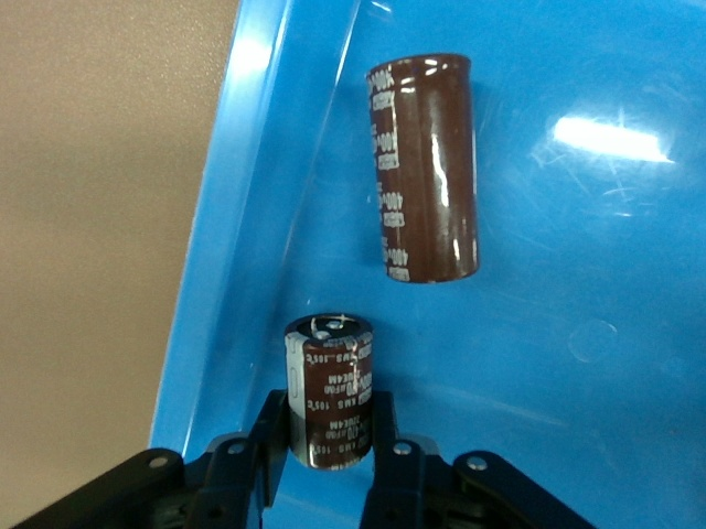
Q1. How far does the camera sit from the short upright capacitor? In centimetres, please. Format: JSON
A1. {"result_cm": 13.3}

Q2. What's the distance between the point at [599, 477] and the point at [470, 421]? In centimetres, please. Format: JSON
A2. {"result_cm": 5.3}

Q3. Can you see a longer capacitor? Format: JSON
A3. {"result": true}

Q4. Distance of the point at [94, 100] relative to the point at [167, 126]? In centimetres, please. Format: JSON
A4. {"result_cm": 2.9}

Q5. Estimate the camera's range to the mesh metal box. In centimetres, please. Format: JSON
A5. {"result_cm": null}

